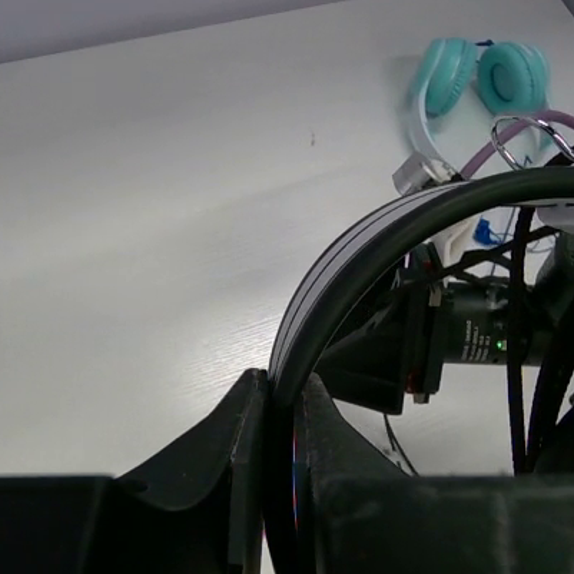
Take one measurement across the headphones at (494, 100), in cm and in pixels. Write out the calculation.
Real size ≈ 16.1 cm
Edge pixels: (409, 98), (545, 102)
Size in the image = √((545 - 409)² + (102 - 98)²) = 136 px
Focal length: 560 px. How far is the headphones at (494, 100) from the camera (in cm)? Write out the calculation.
Depth = focal length × real size / size in the image = 560 × 16.1 / 136 = 66.3 cm
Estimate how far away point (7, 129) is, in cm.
56.2
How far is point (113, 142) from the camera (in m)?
0.579
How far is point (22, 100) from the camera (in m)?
0.576
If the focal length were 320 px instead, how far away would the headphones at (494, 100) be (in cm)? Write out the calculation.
Depth = focal length × real size / size in the image = 320 × 16.1 / 136 = 37.9 cm
